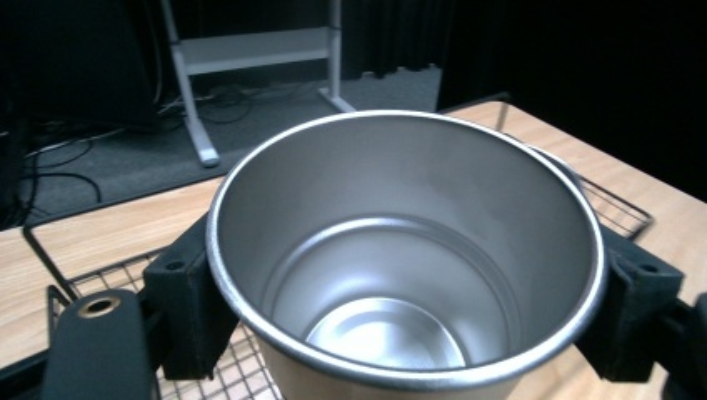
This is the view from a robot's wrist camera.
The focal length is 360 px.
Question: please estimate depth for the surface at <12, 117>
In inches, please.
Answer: 56 in

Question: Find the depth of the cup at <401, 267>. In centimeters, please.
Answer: 12 cm

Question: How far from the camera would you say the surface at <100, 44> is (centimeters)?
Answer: 123 cm

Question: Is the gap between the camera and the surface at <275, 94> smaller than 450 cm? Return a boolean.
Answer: true

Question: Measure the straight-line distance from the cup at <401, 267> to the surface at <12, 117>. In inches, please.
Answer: 75 in

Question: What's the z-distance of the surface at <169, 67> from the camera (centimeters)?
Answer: 173 cm

